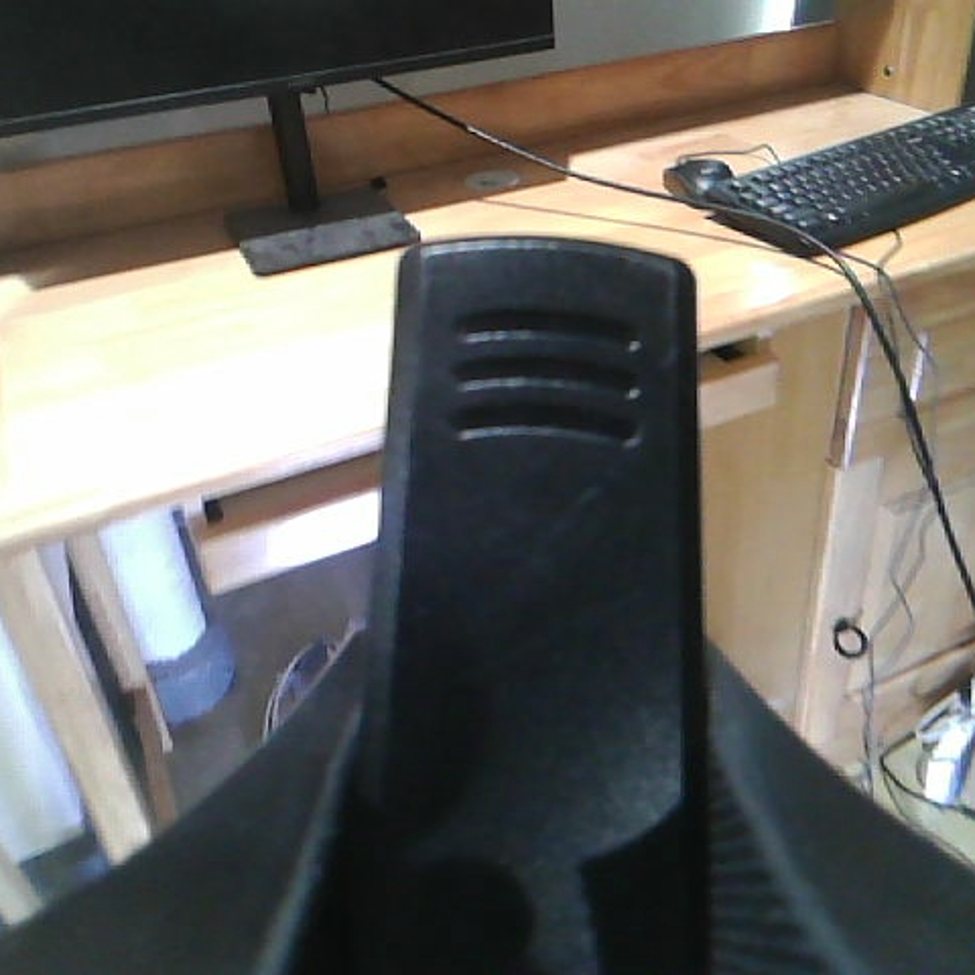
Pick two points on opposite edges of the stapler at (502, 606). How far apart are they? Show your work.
Actual size ~ 3.2 cm
Opposite edges: (372, 606), (699, 606)
Size in pixels = 699 - 372 = 327 px
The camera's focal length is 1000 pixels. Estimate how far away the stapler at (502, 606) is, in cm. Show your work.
Distance from the camera = focal length * actual size / size in pixels = 1000 * 3.2 / 327 = 9.8 cm
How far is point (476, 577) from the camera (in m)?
0.099
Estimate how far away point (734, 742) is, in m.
0.095
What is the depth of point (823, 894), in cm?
7.1
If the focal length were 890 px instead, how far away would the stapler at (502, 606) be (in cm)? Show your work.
Distance from the camera = focal length * actual size / size in pixels = 890 * 3.2 / 327 = 8.7 cm
